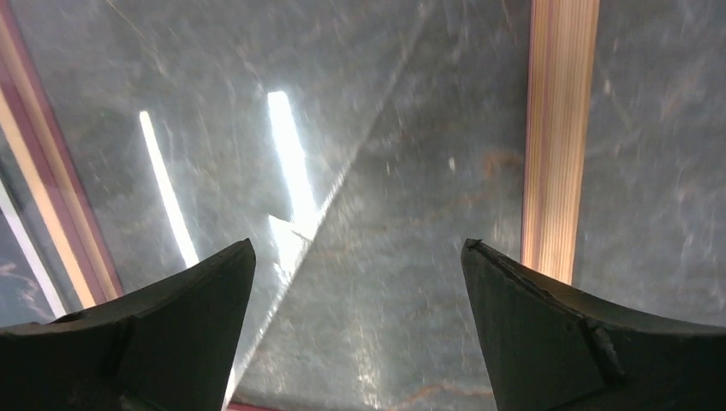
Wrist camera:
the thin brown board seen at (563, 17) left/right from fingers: right: 3.3 inches
